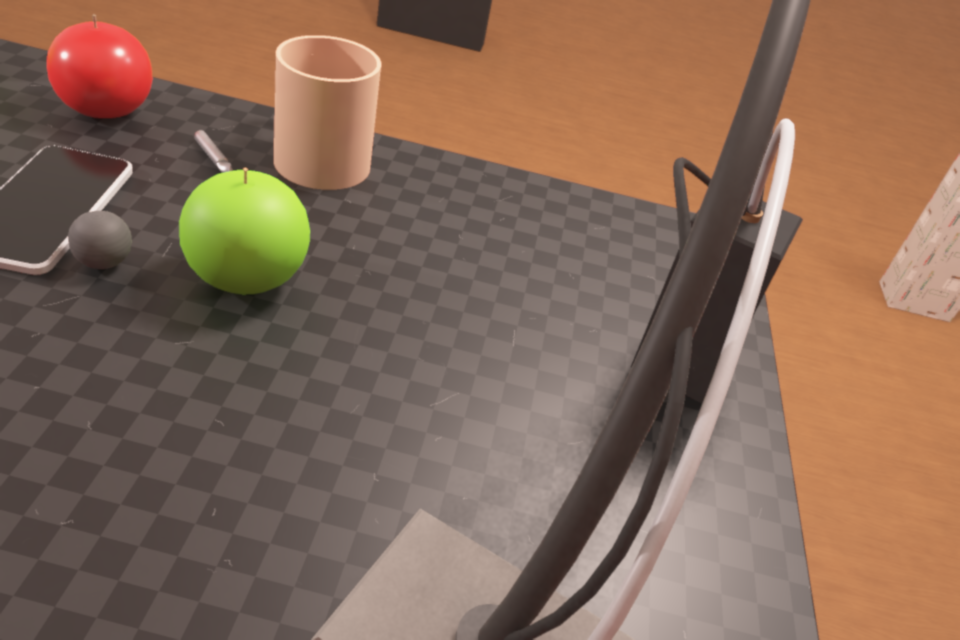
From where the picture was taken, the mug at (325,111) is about 628 millimeters away.
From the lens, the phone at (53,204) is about 583 millimeters away.
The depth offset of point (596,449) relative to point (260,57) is -2020 millimeters.
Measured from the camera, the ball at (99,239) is 529 millimeters away.
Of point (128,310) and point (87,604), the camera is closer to point (87,604).
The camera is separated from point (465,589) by 323 millimeters.
